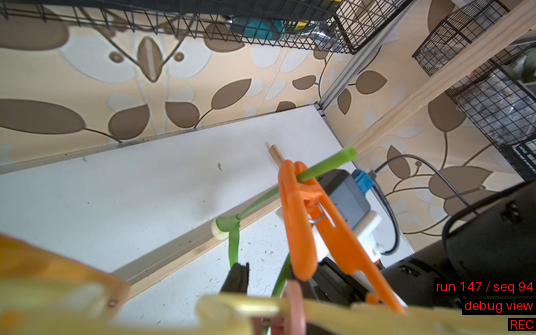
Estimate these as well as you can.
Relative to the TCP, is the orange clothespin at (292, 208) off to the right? Yes.
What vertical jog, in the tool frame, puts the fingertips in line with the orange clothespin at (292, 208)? Up: 1.2in.
